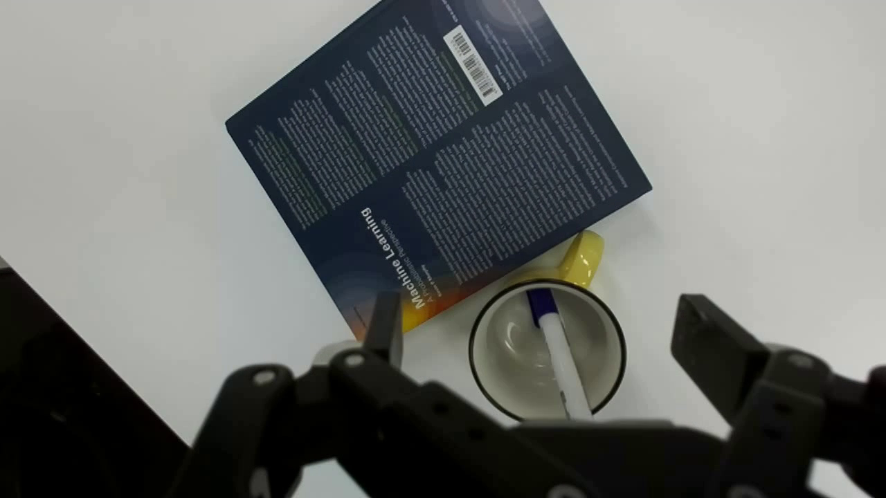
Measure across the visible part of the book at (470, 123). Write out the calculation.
True size ≈ 23.5 cm
Edges: (291, 232), (574, 60)
Size in pixels = sqrt((574 - 291)^2 + (232 - 60)^2) = 331 px
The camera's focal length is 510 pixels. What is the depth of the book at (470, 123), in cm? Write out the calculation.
Distance = focal length * true size / size in pixels = 510 * 23.5 / 331 = 36.2 cm
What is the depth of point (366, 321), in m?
0.384
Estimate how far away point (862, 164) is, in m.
0.345
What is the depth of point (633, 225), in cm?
38.0
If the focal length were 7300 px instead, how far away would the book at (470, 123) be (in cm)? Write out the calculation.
Distance = focal length * true size / size in pixels = 7300 * 23.5 / 331 = 518.3 cm
